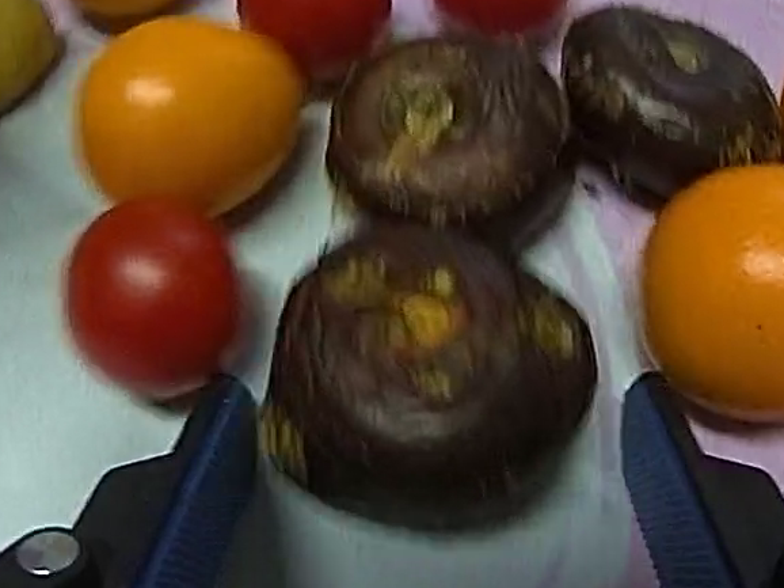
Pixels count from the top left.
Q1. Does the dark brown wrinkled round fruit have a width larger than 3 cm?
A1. Yes.

